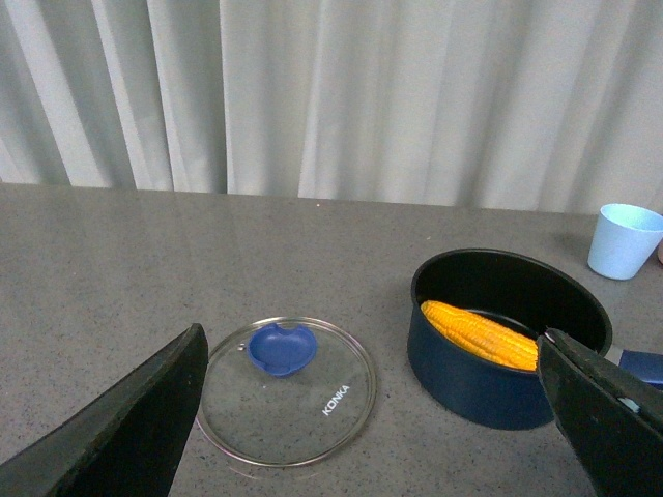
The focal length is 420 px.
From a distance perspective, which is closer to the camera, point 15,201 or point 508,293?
point 508,293

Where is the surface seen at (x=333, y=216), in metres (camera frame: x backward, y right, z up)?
(-0.687, 0.005, 0.063)

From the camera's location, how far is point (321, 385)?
0.38 metres

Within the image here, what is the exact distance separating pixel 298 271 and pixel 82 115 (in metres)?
0.47

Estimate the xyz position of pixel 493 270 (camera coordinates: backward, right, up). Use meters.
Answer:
(-0.443, 0.176, -0.017)

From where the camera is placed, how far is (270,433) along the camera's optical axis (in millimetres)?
340

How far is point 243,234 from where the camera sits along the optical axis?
63.2 centimetres

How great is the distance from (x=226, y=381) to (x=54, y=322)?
0.741 ft

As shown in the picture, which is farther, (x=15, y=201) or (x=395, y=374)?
(x=15, y=201)

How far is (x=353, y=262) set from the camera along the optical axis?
56.7 centimetres

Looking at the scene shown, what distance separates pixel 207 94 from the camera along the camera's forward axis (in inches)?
25.92

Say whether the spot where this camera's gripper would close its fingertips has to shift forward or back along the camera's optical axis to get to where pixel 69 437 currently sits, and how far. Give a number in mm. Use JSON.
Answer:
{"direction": "back", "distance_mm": 38}

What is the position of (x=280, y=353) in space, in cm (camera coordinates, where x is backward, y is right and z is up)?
(-35.9, -4.3, -8.6)

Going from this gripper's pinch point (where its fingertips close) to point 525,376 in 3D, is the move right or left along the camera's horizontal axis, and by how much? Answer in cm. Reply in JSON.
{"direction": "right", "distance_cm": 13.4}

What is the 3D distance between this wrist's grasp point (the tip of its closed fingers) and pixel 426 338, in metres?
0.27

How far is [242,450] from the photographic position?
326mm

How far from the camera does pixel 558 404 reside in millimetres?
91

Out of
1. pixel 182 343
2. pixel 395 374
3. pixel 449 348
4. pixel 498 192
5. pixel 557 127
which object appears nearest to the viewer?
pixel 182 343

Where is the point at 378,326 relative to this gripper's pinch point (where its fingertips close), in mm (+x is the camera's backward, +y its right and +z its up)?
(-355, 45, -58)

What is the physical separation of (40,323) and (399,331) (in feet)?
1.30

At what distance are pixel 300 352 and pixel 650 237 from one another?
452 mm

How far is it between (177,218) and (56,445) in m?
0.66

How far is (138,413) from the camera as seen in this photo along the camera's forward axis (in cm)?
7.1

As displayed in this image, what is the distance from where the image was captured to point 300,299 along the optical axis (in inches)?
19.51

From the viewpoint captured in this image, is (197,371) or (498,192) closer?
(197,371)

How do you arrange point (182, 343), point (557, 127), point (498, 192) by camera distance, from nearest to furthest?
point (182, 343) < point (557, 127) < point (498, 192)

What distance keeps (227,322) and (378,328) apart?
168 mm
